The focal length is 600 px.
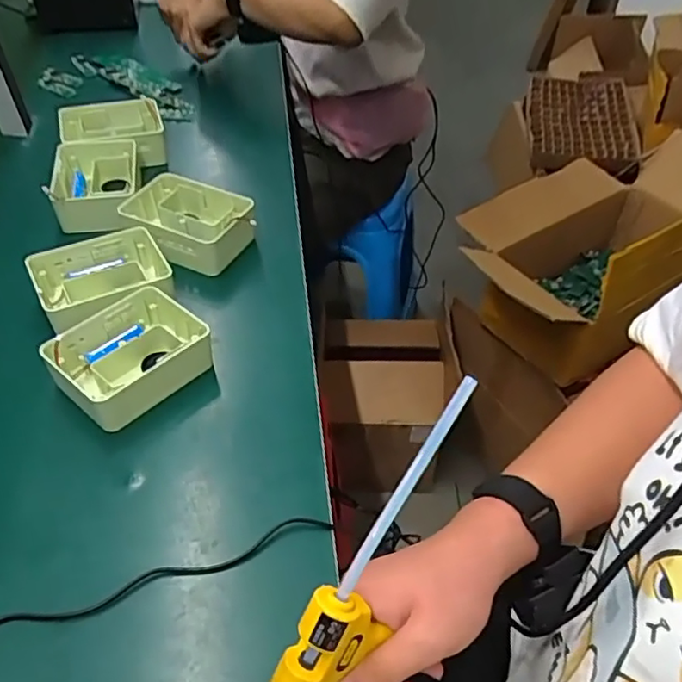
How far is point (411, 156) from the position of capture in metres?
1.33

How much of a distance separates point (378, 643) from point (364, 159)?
106.8 centimetres

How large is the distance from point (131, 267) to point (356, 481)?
778 millimetres

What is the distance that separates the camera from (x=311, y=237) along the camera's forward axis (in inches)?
50.01

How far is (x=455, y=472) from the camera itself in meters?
1.41

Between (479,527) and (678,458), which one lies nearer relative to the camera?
(678,458)

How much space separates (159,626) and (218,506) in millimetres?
116

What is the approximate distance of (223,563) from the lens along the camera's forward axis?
0.48 metres

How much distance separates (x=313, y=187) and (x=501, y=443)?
704 mm

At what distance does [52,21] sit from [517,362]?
1.13 m

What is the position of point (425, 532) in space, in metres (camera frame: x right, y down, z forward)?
(0.198, 0.455, 1.360)

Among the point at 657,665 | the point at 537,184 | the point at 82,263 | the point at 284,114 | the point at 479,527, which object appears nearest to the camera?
the point at 657,665

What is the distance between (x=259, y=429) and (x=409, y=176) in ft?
2.97

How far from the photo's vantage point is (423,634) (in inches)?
13.47

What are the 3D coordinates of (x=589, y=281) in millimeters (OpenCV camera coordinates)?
(479, -102, 1235)

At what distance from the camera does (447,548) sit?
382mm

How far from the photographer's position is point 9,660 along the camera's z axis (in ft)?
1.32

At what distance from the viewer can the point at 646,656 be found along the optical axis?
10.97 inches

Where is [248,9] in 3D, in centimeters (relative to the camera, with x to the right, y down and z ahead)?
(-14.6, -49.2, 101.9)

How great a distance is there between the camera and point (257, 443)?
586 mm

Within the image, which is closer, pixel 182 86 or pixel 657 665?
pixel 657 665

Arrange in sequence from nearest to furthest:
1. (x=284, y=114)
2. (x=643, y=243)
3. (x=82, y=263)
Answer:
(x=82, y=263)
(x=643, y=243)
(x=284, y=114)

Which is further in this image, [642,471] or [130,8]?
[130,8]
